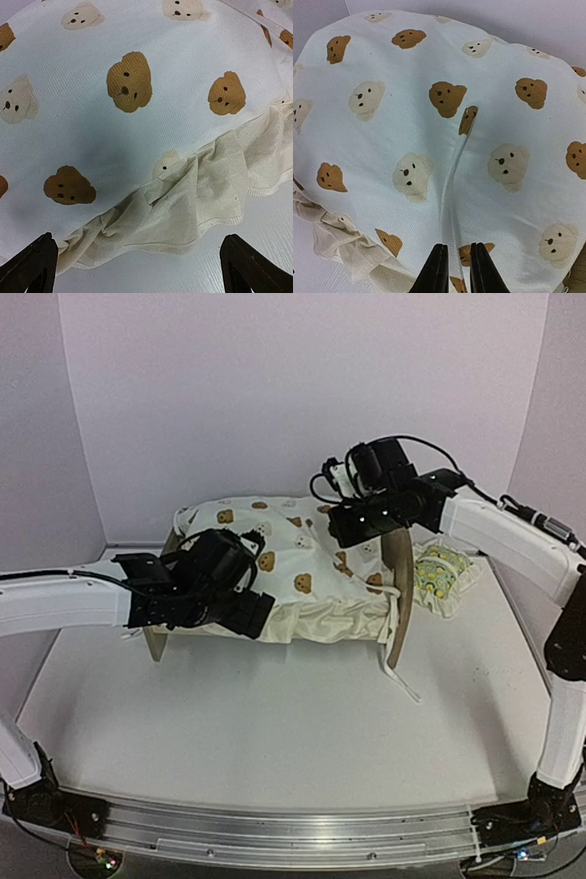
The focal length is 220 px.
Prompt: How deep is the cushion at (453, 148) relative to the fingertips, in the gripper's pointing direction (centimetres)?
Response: 8.8 cm

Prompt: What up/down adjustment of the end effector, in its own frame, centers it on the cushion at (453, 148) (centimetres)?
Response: up by 0.9 cm

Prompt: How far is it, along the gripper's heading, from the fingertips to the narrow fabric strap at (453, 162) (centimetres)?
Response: 8.0 cm

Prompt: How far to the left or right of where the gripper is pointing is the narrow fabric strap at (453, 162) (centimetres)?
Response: left by 0.4 cm

